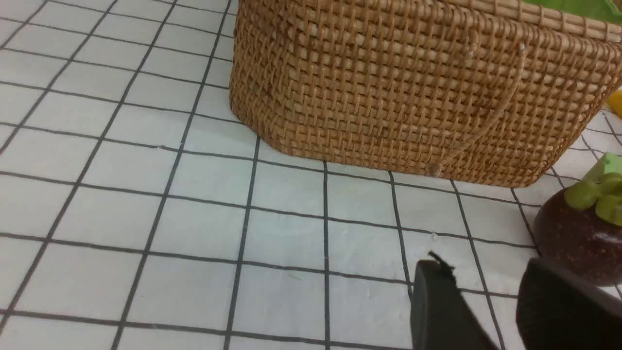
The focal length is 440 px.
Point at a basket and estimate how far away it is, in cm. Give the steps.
Location: (452, 89)
Opposite edges: (234, 57), (601, 105)
Apparent size = √((601 - 234)² + (105 - 57)²) = 370 px
Physical size ≈ 23.6 cm
Distance = focal length · physical size / apparent size = 440 · 23.6 / 370 = 28.1 cm
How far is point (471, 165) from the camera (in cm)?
31.1
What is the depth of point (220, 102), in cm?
33.2
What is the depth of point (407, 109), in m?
0.272
